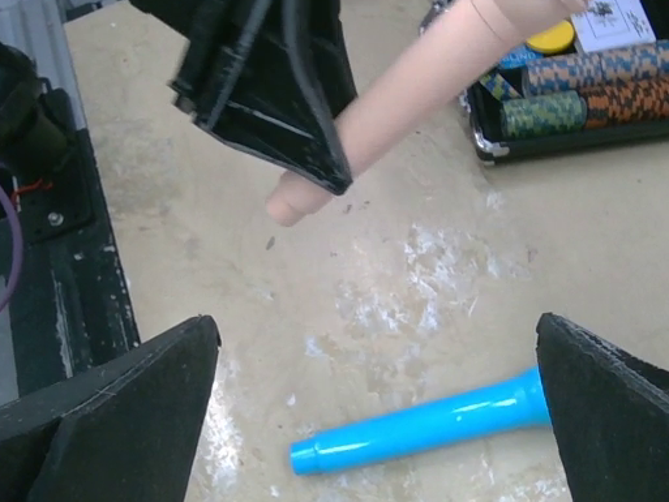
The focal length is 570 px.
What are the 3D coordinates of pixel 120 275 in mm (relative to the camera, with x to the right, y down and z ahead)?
(-202, 24, 555)

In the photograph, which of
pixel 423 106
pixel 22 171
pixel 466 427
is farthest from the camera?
pixel 22 171

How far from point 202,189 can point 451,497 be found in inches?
14.67

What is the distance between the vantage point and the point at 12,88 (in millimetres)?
525

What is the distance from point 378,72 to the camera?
2.009 ft

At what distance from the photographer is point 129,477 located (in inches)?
3.97

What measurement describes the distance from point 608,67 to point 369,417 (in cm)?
37.9

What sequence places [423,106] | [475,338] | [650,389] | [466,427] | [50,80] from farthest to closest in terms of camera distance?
[50,80], [475,338], [466,427], [423,106], [650,389]

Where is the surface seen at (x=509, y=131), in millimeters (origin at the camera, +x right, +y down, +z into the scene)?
(157, -107, 498)

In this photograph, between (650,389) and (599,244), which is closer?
(650,389)

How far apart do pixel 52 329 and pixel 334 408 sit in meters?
0.275

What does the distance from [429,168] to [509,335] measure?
181 mm

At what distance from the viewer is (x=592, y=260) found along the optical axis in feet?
1.533

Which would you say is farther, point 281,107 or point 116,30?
point 116,30

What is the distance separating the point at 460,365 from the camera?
451mm

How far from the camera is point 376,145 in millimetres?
301

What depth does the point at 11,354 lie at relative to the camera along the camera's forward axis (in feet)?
1.752

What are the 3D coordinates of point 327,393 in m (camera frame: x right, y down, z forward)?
(-0.005, 0.116, 0.464)

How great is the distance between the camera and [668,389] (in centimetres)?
8.9

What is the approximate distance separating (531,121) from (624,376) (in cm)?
44.1

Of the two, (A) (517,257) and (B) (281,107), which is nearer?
(B) (281,107)

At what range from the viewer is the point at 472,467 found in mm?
414

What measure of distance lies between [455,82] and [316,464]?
28.8cm
